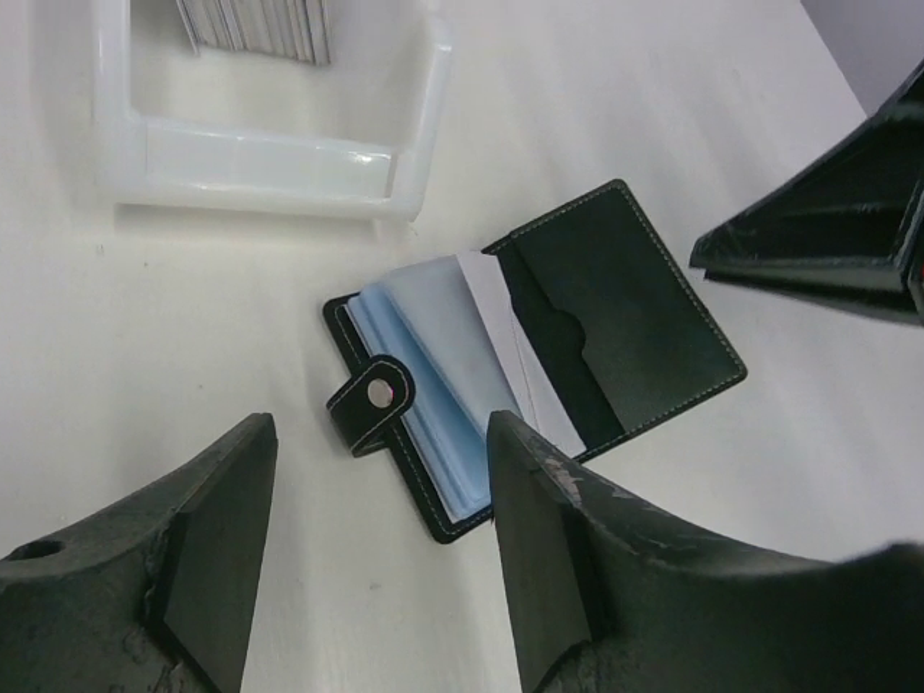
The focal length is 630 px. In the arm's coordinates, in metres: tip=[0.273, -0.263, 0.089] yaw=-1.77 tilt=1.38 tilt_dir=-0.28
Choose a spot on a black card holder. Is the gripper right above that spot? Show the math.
Black card holder: pixel (637, 354)
Spot straight below the gripper: (292, 504)
Error right in the image ≈ 0.135 m
Error up in the image ≈ 0.066 m
Image right, in the arm's axes = (cos(yaw), sin(yaw)) = (cos(-1.77), sin(-1.77)) = (-0.198, -0.980)
Image up, in the arm's axes = (-sin(yaw), cos(yaw)) = (0.980, -0.198)
Move = error right × image right + error up × image up = 0.135 × (-0.198, -0.980) + 0.066 × (0.980, -0.198) = (0.038, -0.145) m
Goal = tip + move = (0.273, -0.263) + (0.038, -0.145) = (0.311, -0.408) m
Length of the move = √(0.038² + (-0.145)²) = 0.150 m
Lined up (within 0.02 m)? 0.150 ≥ 0.02, so no
